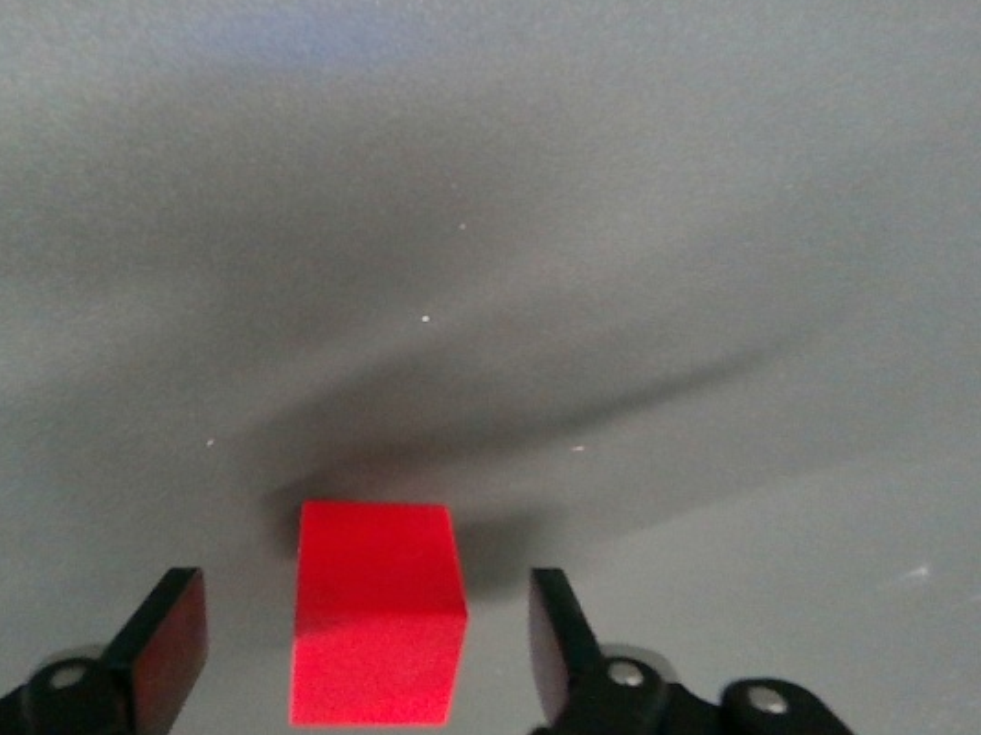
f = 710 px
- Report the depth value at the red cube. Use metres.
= 0.137
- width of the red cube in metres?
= 0.033
